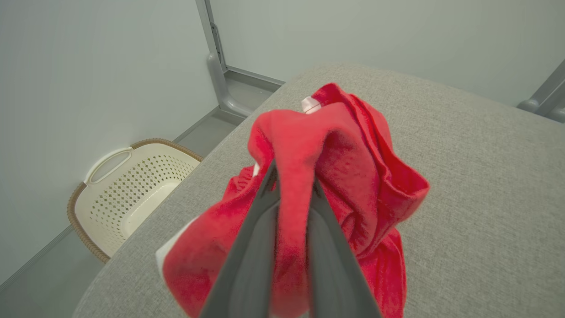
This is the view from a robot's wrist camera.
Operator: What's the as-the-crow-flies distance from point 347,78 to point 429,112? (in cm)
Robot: 13.2 centimeters
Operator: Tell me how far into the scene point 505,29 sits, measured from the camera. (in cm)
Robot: 43.0 centimeters
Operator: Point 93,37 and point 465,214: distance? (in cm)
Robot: 65.2 centimeters
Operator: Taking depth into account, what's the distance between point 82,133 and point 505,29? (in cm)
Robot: 93.6 centimeters
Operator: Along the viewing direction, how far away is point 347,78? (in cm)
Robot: 35.3 centimeters
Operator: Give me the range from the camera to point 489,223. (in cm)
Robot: 18.1 centimeters
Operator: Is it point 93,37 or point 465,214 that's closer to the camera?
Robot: point 465,214
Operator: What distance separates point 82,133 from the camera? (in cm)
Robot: 47.4 centimeters
